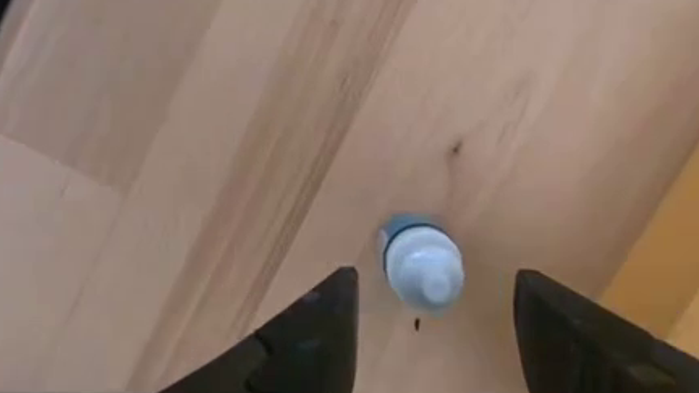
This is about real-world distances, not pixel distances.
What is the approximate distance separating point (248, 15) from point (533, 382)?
109mm

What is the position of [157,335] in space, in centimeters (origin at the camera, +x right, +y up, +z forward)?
(-4.8, -3.6, 13.5)

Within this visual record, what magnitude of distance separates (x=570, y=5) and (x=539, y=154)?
0.041 m

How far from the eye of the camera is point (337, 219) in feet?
0.455

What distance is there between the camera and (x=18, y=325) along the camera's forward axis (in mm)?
136

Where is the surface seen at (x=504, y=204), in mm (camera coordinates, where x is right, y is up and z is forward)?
(43, -2, 142)

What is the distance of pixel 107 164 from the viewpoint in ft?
0.435

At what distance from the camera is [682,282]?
0.114 meters

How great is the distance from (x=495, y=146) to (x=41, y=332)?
0.128 meters

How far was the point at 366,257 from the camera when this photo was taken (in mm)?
142

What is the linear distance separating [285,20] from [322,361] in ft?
0.320

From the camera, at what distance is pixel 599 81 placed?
0.459 ft

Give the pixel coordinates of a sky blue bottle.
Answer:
(421, 262)

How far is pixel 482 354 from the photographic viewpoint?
145mm

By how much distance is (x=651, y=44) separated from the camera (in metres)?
0.139

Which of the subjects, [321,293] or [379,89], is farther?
[379,89]

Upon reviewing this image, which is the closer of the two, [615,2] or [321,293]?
[321,293]
